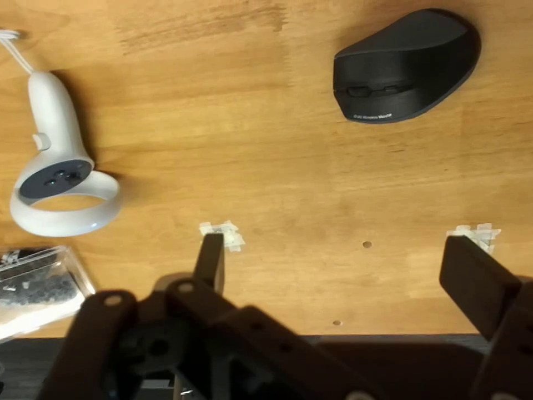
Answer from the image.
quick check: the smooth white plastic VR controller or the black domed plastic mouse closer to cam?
the black domed plastic mouse
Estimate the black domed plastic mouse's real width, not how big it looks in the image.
2.7 in
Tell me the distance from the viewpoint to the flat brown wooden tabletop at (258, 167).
15.4 in
